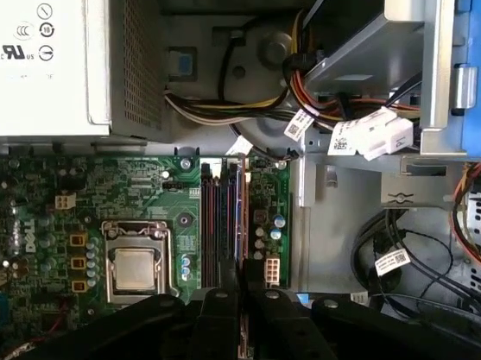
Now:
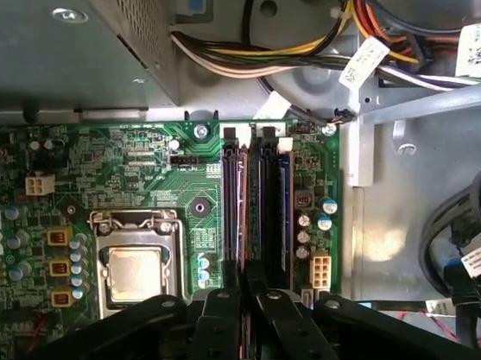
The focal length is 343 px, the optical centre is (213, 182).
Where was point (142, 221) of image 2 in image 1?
[141, 229]
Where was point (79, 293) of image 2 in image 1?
[93, 282]
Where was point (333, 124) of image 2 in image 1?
[284, 161]
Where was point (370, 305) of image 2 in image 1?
[308, 295]
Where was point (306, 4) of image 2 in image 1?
[267, 69]
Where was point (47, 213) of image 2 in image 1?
[69, 222]
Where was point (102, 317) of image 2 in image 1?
[109, 301]
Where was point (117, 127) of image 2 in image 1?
[123, 159]
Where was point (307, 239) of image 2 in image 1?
[262, 246]
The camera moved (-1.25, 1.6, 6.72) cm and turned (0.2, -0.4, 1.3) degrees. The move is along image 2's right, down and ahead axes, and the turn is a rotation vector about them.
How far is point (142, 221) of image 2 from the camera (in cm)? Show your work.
In image 1: (141, 229)
Lens distortion: small
With the camera's turn undone = (141, 229) rotated by (-0.2, 0.4, -1.3) degrees = (145, 232)
Shift in y = 232 - 221 = 11 px
Pixels from centre = 232 - 182 = 50 px
Depth = (focal length * move down - pixels from centre * move ahead) / shift = (343 * 1.6 - 50 * 6.72) / 11 = (548.8 - 336) / 11 = 212.8 / 11 = 19.3 cm
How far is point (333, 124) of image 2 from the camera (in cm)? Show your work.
In image 1: (284, 161)
Lens distortion: small
With the camera's turn undone = (284, 161) rotated by (-0.2, 0.4, -1.3) degrees = (286, 161)
Shift in x = 286 - 333 = -47 px
Pixels from centre = 286 - 213 = 73 px
Depth = (focal length * move right - pixels from centre * move ahead) / shift = (343 * (-1.25) - 73 * 6.72) / (-47) = (-428.75 - 490.56) / (-47) = -919.31 / (-47) = 19.6 cm
